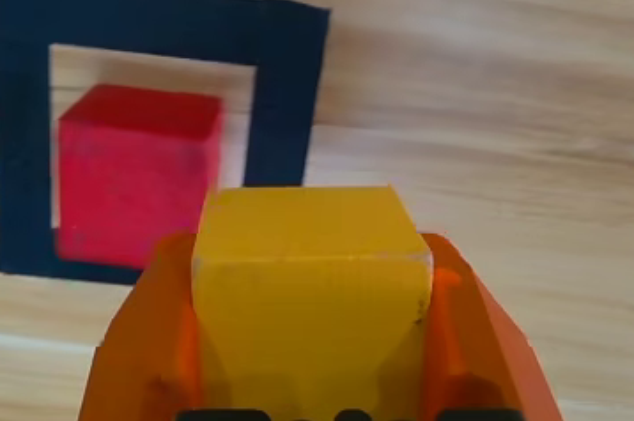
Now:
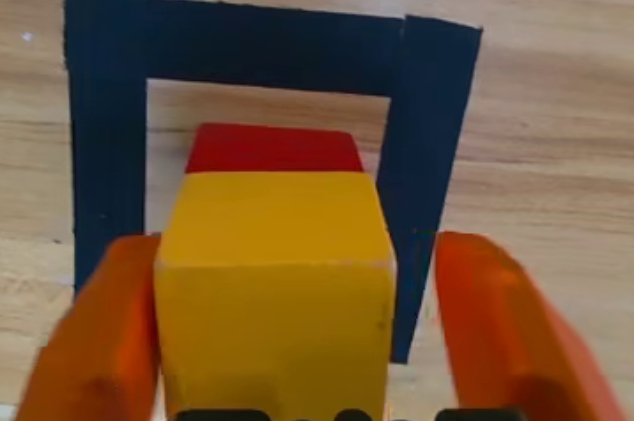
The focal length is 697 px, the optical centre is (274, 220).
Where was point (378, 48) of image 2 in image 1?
[242, 24]
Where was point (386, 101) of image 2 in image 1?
[254, 70]
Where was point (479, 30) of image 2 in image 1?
[327, 11]
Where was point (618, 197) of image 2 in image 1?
[459, 162]
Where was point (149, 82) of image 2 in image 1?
[52, 47]
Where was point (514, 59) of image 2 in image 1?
[357, 36]
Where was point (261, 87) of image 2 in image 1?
[145, 54]
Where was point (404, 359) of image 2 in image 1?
hidden
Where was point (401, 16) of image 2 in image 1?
out of view
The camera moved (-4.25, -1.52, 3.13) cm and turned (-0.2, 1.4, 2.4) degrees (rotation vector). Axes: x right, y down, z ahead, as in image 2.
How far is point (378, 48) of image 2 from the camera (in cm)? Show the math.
In image 1: (242, 24)
Lens distortion: small
With the camera's turn undone = (242, 24) rotated by (0.2, -1.4, -2.4) degrees = (217, 23)
Shift in x = 217 - 378 = -161 px
Pixels from centre = 217 - 274 = -57 px
Depth = (focal length * move right - pixels from centre * move ahead) / shift = (697 * (-4.25) - (-57) * 3.13) / (-161) = (-2962.25 - (-178.41)) / (-161) = -2783.84 / (-161) = 17.3 cm
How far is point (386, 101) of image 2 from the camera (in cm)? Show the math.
In image 1: (254, 70)
Lens distortion: small
With the camera's turn undone = (254, 70) rotated by (0.2, -1.4, -2.4) degrees = (231, 69)
Shift in x = 231 - 386 = -155 px
Pixels from centre = 231 - 274 = -43 px
Depth = (focal length * move right - pixels from centre * move ahead) / shift = (697 * (-4.25) - (-43) * 3.13) / (-155) = (-2962.25 - (-134.59)) / (-155) = -2827.66 / (-155) = 18.2 cm
